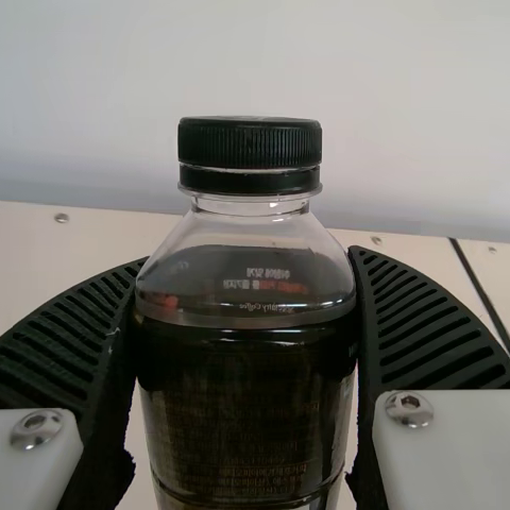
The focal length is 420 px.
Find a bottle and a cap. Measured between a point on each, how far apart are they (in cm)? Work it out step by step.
Bottle: at (245, 337), depth ≈ 8.7 cm
Cap: at (228, 154), depth ≈ 9.5 cm
Offset in the image plane ≈ 4.0 cm
Depth offset = 9.5 − 8.7 = 0.8 cm
Total distance = √(offset in the image plane² + depth offset²) = √(4.0² + 0.8²) = 4.1 cm
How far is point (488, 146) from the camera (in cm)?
61.3
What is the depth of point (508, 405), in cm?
6.7
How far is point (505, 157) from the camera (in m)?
0.64
